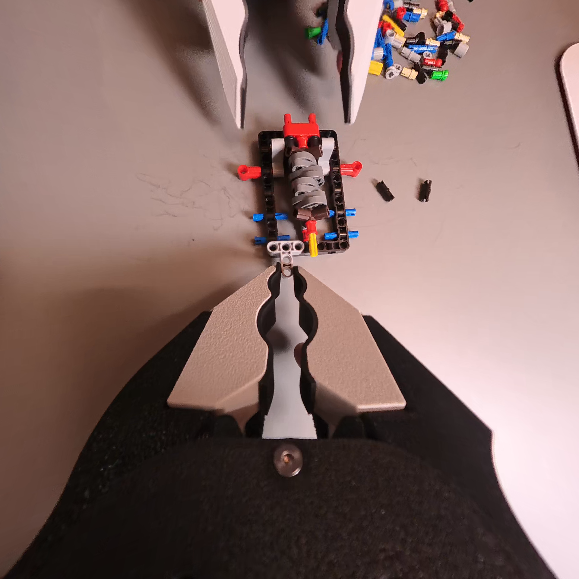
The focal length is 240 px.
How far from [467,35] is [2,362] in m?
0.422

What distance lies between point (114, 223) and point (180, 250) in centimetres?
4.8

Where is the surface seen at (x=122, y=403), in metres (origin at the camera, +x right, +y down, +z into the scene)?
(-0.044, 0.030, 0.063)

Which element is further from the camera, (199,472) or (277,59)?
(277,59)

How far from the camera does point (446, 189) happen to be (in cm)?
18.7

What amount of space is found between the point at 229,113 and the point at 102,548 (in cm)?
22.4

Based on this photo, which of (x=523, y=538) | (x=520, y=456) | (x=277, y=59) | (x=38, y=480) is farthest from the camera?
(x=277, y=59)

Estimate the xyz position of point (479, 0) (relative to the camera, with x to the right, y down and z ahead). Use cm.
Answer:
(16.8, -25.5, 21.4)

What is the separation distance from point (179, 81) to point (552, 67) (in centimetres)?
31.4

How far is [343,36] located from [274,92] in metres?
0.064

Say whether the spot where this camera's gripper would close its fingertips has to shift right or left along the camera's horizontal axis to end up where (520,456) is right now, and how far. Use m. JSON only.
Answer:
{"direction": "right", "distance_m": 0.156}

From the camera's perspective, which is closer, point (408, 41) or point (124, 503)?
point (124, 503)

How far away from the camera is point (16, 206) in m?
0.160

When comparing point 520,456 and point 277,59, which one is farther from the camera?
point 277,59

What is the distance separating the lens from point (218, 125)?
17.9cm

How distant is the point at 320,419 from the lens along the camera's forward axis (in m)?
0.156

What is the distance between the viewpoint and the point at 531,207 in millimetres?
191

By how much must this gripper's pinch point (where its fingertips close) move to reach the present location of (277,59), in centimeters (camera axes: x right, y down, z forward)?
(-1.0, -16.6, 3.8)

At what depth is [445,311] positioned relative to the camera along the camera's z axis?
0.570 ft

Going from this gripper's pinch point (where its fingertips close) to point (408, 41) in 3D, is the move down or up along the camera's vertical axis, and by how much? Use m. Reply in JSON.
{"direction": "up", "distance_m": 0.187}

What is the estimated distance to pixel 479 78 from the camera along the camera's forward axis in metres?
0.203

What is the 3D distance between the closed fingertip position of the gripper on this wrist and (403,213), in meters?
0.099

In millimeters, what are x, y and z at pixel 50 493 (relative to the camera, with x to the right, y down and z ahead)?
(-137, 117, 139)

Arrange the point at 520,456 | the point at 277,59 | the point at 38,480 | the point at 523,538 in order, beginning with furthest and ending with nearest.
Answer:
the point at 277,59, the point at 520,456, the point at 38,480, the point at 523,538

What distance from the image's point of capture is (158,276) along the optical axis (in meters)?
0.161

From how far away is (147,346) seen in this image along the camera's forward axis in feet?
0.508

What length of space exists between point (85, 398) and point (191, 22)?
0.281 m
